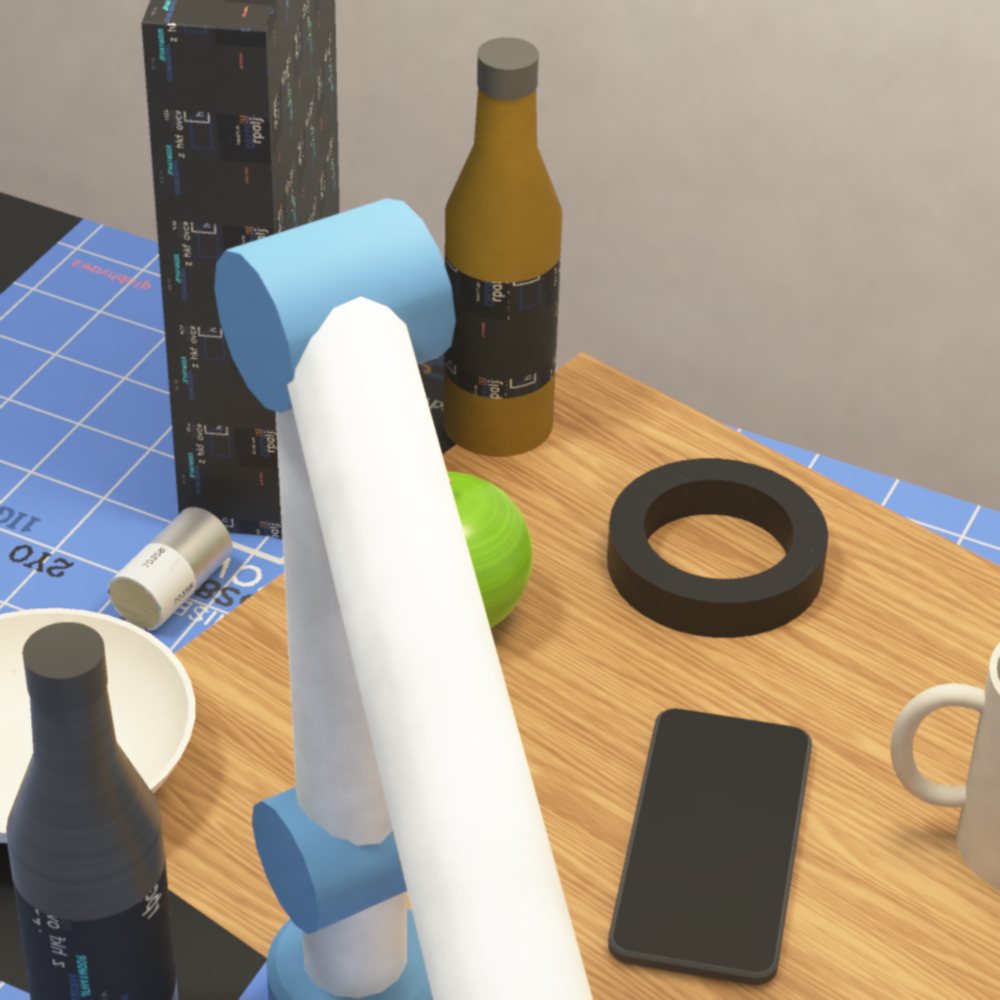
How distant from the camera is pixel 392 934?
3.560ft

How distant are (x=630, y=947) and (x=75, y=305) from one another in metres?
0.559

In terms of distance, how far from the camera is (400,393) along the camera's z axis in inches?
33.57

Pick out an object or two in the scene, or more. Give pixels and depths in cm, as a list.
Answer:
- phone (712, 847): 120.3 cm
- mug (981, 774): 117.4 cm

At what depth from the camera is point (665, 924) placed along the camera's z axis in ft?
3.831

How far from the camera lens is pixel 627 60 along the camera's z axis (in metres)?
1.734

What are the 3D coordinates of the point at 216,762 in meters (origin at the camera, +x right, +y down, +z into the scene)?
(-0.133, 0.123, 1.247)

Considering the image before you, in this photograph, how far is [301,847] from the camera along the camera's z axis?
3.384 ft

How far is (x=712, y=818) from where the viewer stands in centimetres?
121.6

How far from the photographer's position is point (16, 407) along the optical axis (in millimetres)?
1445

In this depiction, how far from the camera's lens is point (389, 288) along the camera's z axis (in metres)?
0.878

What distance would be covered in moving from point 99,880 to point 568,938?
32.1cm

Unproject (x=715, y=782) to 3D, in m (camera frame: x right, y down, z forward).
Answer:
(0.100, 0.131, 1.233)

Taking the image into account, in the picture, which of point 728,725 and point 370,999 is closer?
point 370,999

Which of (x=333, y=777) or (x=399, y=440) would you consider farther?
(x=333, y=777)

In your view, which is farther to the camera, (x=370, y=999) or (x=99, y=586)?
(x=99, y=586)

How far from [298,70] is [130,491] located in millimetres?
253

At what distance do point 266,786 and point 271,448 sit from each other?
0.606ft
